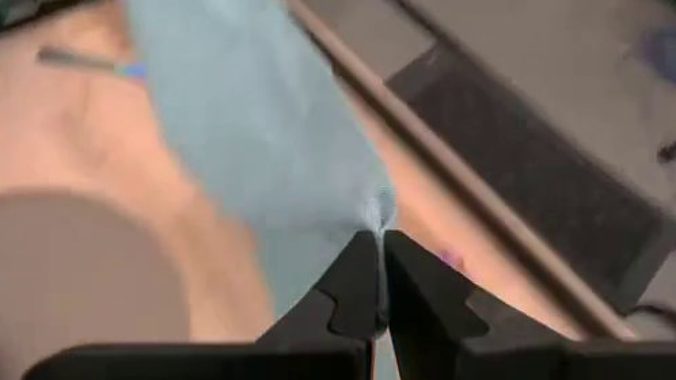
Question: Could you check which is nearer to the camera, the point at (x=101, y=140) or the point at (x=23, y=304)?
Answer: The point at (x=23, y=304)

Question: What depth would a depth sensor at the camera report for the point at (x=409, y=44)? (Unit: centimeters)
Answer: Approximately 185.0 cm

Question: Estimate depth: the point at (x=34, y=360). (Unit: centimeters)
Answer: Approximately 42.6 cm

